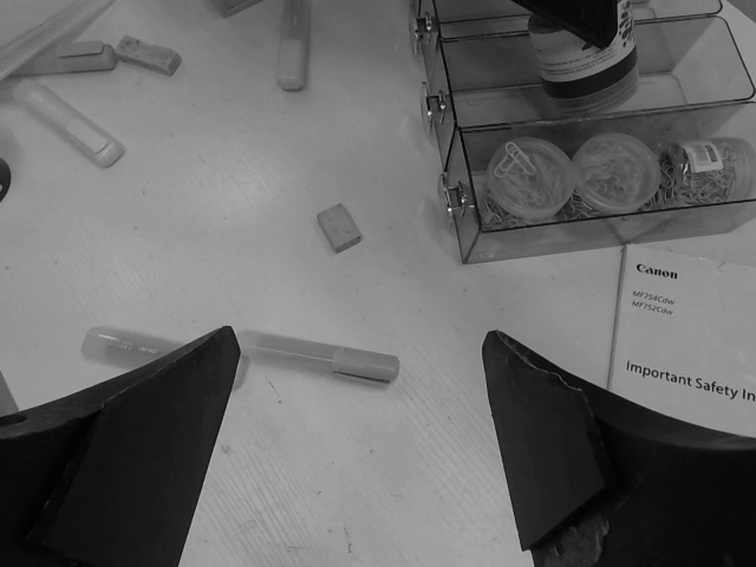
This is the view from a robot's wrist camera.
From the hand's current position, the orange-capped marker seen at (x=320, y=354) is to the left.
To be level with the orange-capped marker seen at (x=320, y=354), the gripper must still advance 0.088 m.
